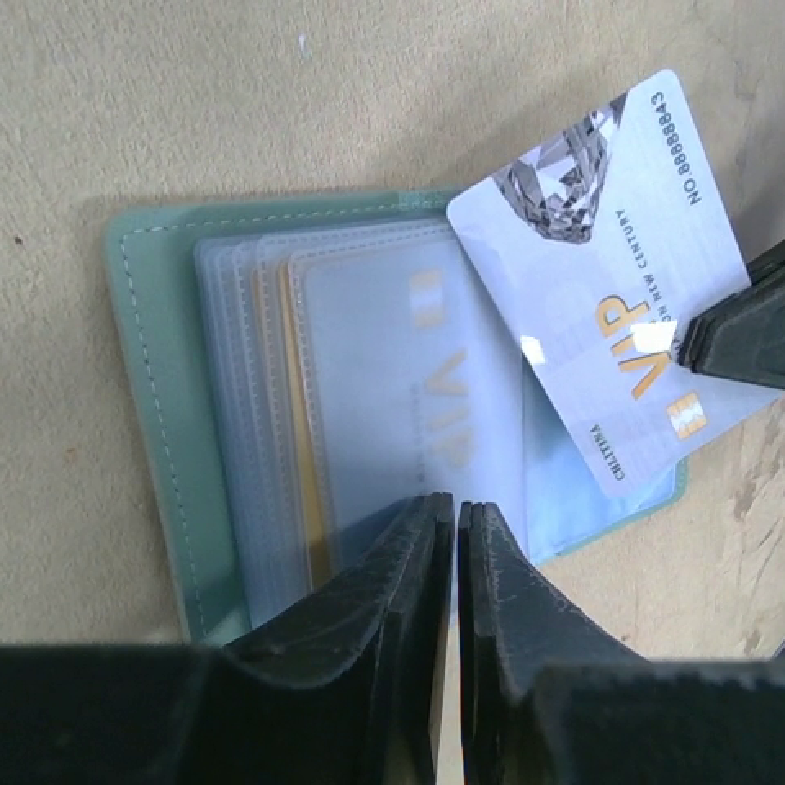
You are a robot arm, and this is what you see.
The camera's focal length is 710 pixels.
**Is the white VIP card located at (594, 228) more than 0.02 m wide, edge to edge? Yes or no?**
Yes

